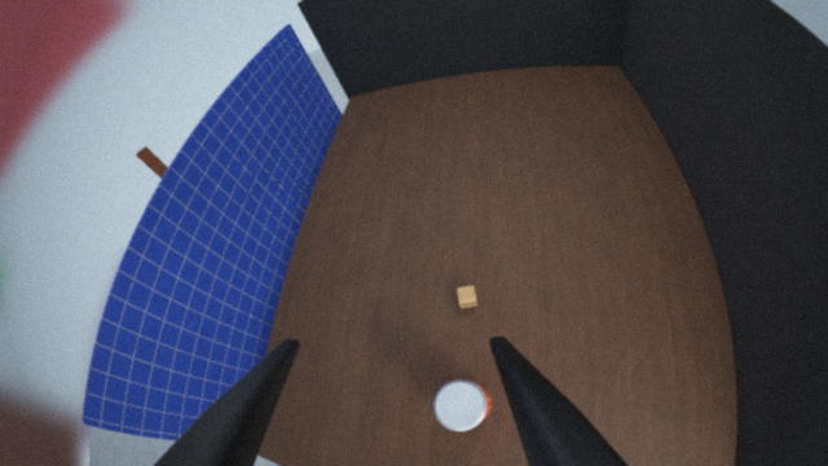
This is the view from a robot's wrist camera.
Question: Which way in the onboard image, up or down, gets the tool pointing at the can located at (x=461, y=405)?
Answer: down

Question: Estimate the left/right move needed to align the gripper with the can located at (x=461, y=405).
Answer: right by 6.9 centimeters

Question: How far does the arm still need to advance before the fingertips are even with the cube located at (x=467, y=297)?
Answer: 32.0 centimeters

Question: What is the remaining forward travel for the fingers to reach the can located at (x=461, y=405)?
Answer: 13.2 centimeters

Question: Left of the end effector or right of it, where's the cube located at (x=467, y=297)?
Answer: right

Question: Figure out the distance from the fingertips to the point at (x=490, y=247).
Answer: 44.3 centimeters

